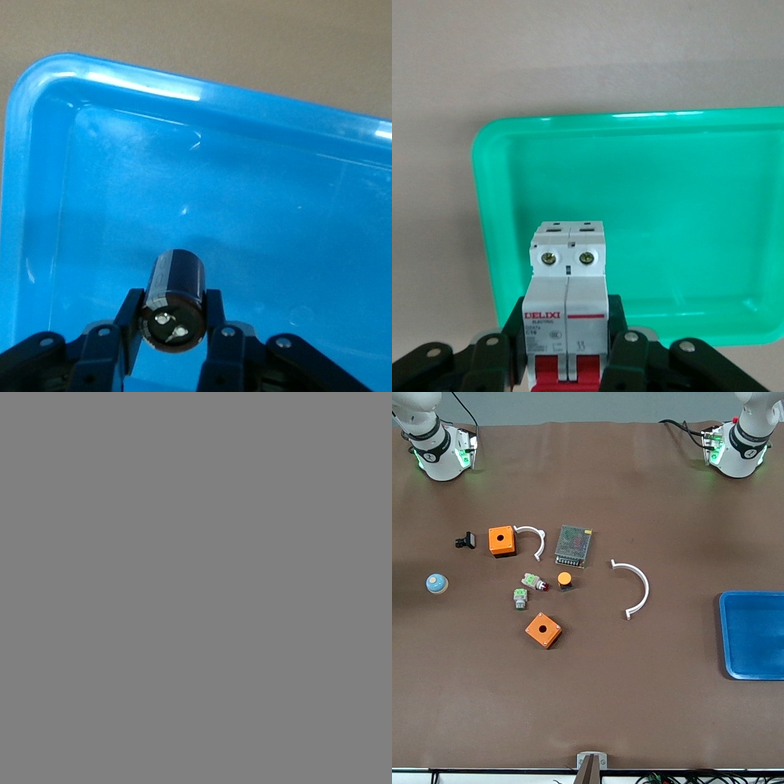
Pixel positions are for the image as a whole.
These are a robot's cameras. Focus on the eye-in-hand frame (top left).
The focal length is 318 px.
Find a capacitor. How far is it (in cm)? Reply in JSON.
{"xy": [173, 296], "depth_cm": 13.2}
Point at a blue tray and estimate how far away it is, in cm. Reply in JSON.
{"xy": [37, 122], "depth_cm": 16.9}
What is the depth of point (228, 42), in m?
0.179
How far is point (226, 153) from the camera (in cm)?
19.3
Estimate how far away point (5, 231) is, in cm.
18.0
